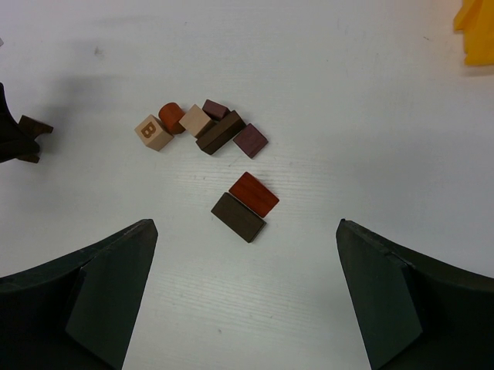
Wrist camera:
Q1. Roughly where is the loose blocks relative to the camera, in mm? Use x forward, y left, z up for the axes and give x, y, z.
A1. (356, 49, 68)

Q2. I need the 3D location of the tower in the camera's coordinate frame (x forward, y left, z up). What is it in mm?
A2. (342, -2, -24)

